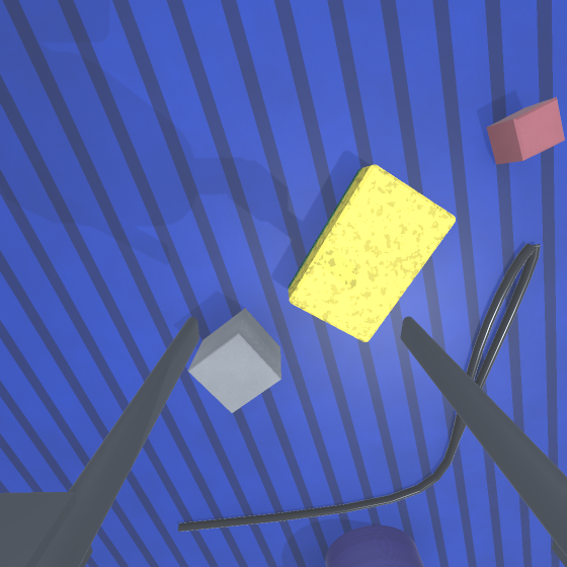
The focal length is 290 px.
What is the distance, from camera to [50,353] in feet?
0.703

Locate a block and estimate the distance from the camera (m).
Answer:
(237, 361), 0.174 m

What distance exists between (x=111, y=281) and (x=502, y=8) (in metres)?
0.282

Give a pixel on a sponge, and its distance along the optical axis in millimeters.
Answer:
(369, 252), 170 millimeters

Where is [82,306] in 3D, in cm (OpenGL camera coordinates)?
(-14.1, -1.6, -20.4)

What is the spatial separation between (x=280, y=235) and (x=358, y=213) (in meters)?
0.053

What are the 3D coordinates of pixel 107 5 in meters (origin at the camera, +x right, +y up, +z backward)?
(-0.093, 0.147, -0.155)

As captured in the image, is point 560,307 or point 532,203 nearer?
point 532,203

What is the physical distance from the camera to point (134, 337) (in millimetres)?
212

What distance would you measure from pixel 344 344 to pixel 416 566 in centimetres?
21.4

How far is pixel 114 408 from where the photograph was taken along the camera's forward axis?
23.0 centimetres

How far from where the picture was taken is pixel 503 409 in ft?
0.784

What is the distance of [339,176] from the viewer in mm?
183

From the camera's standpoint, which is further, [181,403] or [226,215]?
[181,403]

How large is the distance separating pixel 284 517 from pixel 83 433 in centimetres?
18.7

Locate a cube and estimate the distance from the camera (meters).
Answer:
[527,132], 0.156 meters

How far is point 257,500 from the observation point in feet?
0.861

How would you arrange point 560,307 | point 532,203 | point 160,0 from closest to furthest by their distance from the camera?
1. point 160,0
2. point 532,203
3. point 560,307

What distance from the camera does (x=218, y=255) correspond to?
0.642 ft

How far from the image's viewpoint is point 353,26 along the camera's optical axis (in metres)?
0.160
